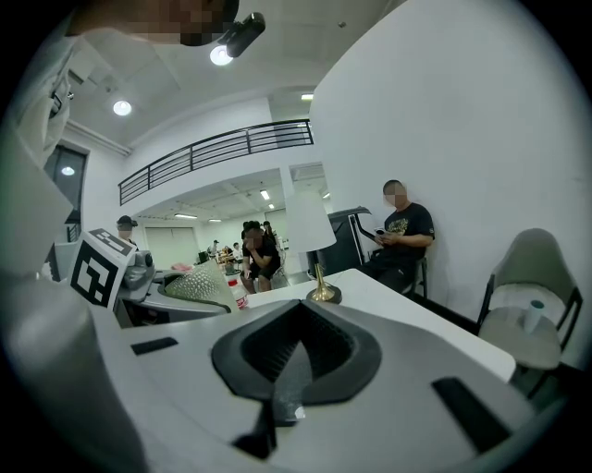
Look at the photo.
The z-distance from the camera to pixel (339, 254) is 1.4 m.
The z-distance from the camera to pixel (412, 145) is 0.8 m.
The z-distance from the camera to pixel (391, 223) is 1.1 m.
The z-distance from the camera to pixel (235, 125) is 2.8 m.
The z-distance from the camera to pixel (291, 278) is 3.0 m.
